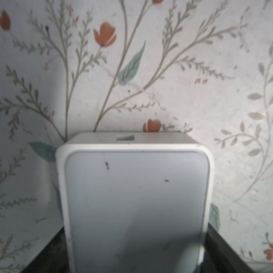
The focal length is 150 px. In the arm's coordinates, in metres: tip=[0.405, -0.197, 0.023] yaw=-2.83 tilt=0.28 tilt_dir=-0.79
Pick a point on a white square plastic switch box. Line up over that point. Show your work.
White square plastic switch box: pixel (135, 201)
Spot straight below the gripper: (134, 225)
Gap right in the picture ≈ 0.003 m
Gap up in the picture ≈ 0.028 m
Picture right, in the arm's axes = (cos(yaw), sin(yaw)) = (cos(-2.83), sin(-2.83)) = (-0.952, -0.307)
Picture up, in the arm's axes = (-sin(yaw), cos(yaw)) = (0.307, -0.952)
Move = gap right * picture right + gap up * picture up = 0.003 * (-0.952, -0.307) + 0.028 * (0.307, -0.952) = (0.006, -0.028) m
New position = tip + move = (0.405, -0.197) + (0.006, -0.028) = (0.411, -0.225) m
Length of the move = sqrt(0.006^2 + (-0.028)^2) = 0.029 m
Already lined up (within 0.02 m)? 0.029 >= 0.02, so no
